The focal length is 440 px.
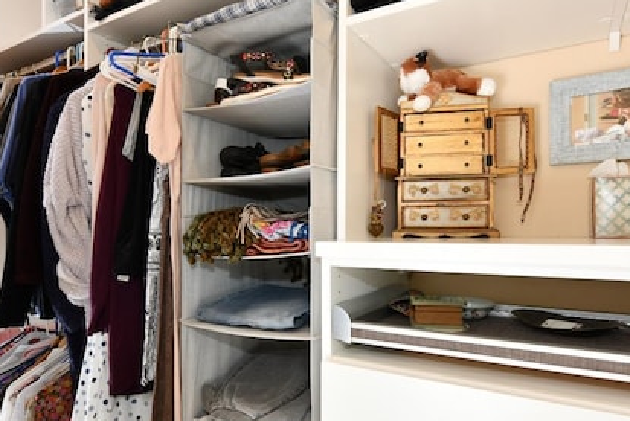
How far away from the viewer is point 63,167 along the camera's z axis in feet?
3.83

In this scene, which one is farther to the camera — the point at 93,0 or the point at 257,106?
the point at 93,0

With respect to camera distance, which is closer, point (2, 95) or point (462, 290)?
point (462, 290)

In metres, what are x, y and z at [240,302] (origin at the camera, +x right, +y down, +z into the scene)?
(-0.21, 0.25, 1.16)

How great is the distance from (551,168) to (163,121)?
923 mm

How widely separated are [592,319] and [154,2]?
1.39 meters

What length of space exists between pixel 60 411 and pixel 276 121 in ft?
3.82

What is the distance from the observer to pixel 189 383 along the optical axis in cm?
109

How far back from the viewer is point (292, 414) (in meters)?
1.02

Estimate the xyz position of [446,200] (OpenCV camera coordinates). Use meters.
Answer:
(0.29, -0.02, 1.02)

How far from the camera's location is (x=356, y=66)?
101 centimetres

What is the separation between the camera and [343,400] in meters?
0.76

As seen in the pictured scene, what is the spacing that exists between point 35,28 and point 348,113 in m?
1.69

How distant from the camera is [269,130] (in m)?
1.37

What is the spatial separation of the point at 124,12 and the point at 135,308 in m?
0.94

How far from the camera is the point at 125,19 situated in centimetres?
145

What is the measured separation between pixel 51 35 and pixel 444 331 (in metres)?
1.82

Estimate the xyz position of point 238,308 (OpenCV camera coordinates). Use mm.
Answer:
(-200, 256, 1108)

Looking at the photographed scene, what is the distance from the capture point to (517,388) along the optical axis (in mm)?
653

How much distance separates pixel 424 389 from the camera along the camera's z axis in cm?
69

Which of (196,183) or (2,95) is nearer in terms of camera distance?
(196,183)
